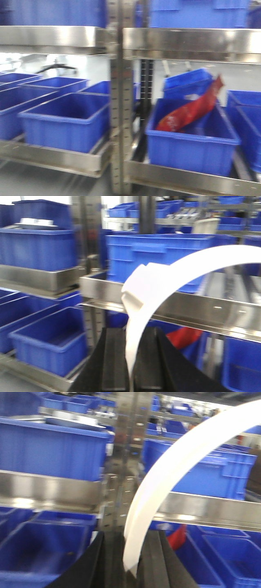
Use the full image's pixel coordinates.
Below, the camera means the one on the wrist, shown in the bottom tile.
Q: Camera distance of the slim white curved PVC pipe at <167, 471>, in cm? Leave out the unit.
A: 8.1
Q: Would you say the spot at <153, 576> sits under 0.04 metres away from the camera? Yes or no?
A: no
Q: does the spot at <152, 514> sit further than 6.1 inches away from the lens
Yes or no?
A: no
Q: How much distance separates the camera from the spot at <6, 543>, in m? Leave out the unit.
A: 0.919
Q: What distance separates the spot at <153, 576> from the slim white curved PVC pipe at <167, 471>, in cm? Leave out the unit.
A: 3.8
